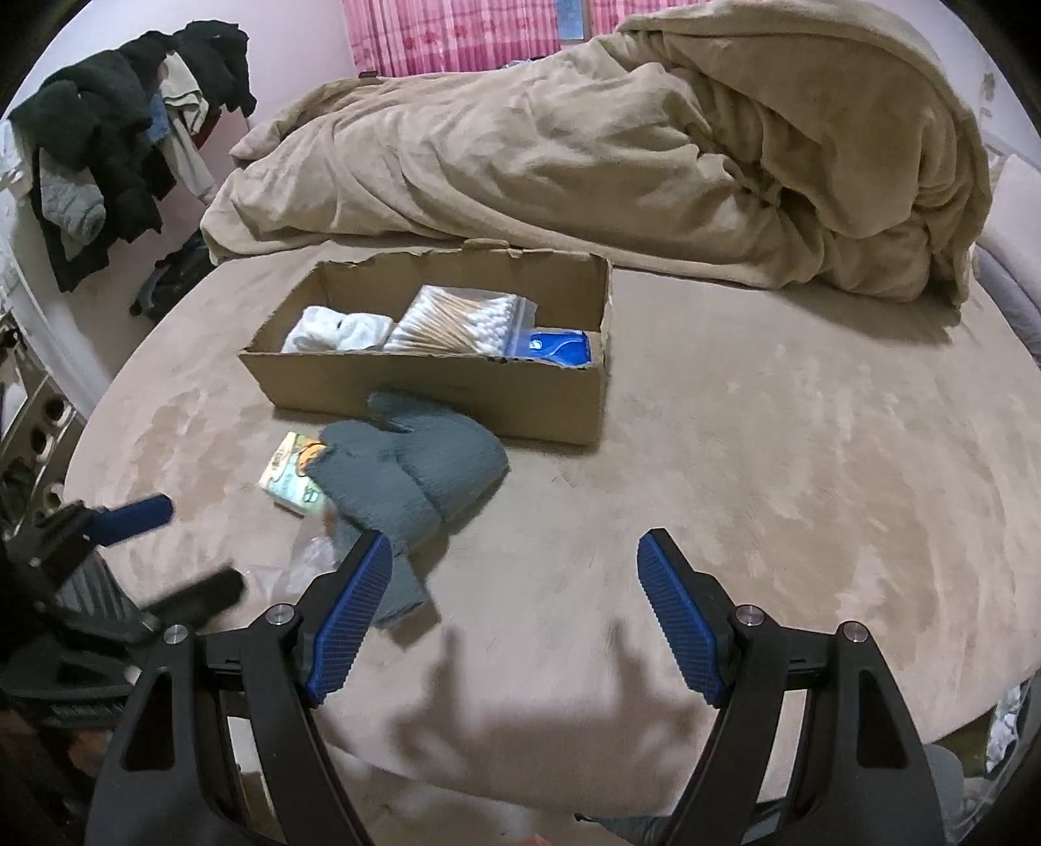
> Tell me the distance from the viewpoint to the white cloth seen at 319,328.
284 millimeters
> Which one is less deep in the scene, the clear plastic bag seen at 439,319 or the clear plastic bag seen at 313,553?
The clear plastic bag seen at 313,553
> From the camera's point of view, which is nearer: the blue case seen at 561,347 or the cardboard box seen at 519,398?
The cardboard box
